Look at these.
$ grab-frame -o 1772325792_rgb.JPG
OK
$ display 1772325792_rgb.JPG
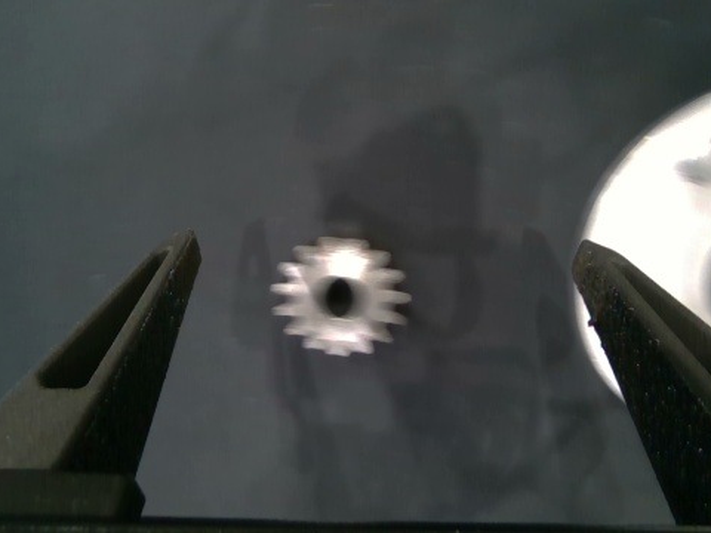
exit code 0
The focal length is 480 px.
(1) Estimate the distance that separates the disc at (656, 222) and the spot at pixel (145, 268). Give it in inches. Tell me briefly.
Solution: Around 6.6 inches, point to point.
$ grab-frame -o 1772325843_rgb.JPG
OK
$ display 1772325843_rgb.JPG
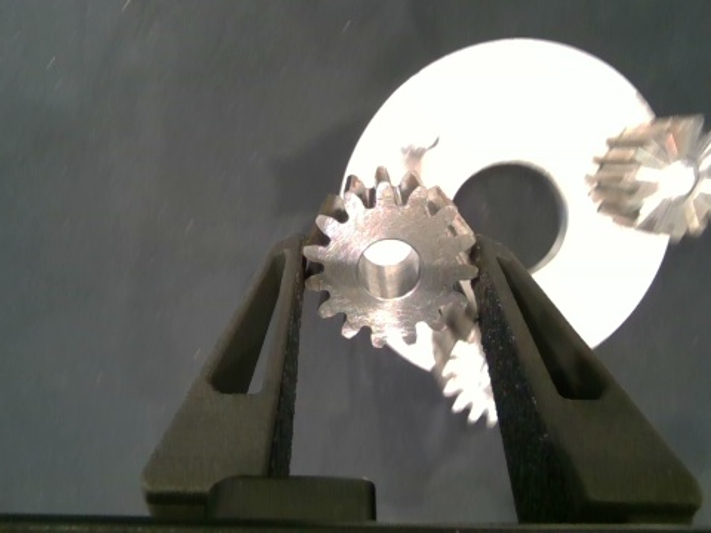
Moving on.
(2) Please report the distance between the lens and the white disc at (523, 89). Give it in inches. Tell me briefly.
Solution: 7.2 inches.
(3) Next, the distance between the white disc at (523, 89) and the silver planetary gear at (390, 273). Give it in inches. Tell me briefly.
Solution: Approximately 4.3 inches.
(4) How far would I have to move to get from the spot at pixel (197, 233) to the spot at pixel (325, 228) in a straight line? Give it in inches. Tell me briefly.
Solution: About 4.1 inches, straight-line.
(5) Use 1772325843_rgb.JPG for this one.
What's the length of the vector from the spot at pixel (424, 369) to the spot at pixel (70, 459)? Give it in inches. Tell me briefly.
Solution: They're about 6.6 inches apart.
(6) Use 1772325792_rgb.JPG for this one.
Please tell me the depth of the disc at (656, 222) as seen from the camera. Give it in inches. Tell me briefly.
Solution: Its depth is about 6.7 inches.
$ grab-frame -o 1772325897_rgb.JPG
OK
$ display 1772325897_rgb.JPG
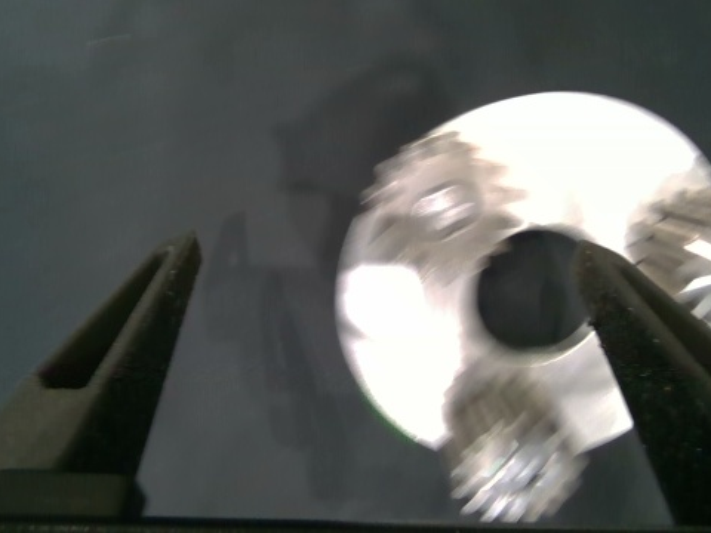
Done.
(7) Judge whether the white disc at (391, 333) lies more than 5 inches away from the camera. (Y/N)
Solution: Y
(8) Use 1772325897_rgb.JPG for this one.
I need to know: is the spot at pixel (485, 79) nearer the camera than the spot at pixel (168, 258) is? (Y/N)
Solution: N
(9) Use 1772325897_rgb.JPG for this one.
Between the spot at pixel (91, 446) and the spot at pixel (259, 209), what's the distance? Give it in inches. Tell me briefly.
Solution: It comes to 4.3 inches.
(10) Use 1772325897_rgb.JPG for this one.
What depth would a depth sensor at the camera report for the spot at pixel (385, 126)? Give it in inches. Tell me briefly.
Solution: Depth: 6.4 inches.
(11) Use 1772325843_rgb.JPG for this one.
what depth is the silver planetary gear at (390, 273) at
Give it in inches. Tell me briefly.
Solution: 4.6 inches, roughly.
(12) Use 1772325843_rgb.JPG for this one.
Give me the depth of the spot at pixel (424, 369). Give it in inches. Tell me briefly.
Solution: Around 8.4 inches.
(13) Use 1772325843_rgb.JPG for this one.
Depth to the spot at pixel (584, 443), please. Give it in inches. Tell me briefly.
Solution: 2.7 inches.
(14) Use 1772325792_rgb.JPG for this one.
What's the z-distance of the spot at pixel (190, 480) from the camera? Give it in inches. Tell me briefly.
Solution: Roughly 8.3 inches from the viewpoint.
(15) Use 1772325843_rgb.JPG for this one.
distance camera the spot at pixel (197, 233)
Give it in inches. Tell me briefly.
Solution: That's 7.7 inches.
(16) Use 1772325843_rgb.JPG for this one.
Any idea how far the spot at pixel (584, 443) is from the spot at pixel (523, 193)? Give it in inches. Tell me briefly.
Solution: About 5.7 inches.
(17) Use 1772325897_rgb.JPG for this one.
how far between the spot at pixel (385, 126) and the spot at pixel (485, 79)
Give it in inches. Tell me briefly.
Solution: 1.4 inches or so.
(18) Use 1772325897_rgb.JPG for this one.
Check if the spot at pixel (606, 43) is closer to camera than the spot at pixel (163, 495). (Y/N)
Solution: Y
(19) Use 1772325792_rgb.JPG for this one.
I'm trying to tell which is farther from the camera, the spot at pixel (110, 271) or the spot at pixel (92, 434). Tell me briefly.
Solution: The spot at pixel (110, 271) is the more distant one.
